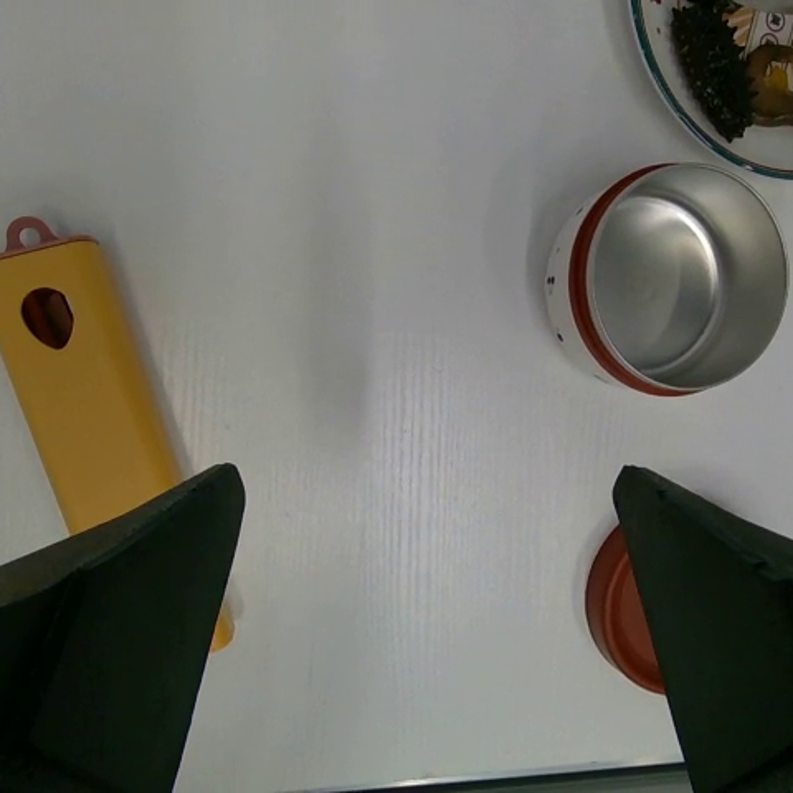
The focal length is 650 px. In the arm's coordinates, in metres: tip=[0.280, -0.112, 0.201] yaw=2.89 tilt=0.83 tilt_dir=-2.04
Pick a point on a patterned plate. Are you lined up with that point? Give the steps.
Patterned plate: at (787, 152)
Going straight down, the gripper lands at: (354, 418)
Offset right in the picture ~ 0.242 m
Offset up in the picture ~ 0.150 m
Picture right, in the arm's axes = (cos(yaw), sin(yaw)) = (cos(2.89), sin(2.89)) = (-0.969, 0.249)
Picture up, in the arm's axes = (-sin(yaw), cos(yaw)) = (-0.249, -0.969)
Move = offset right * picture right + offset up * picture up = 0.242 * (-0.969, 0.249) + 0.150 * (-0.249, -0.969) = (-0.272, -0.085) m
Target = tip + move = (0.280, -0.112) + (-0.272, -0.085) = (0.008, -0.197) m
Length of the move = sqrt((-0.272)**2 + (-0.085)**2) = 0.285 m
Lined up (within 0.02 m)? 0.285 >= 0.02, so no
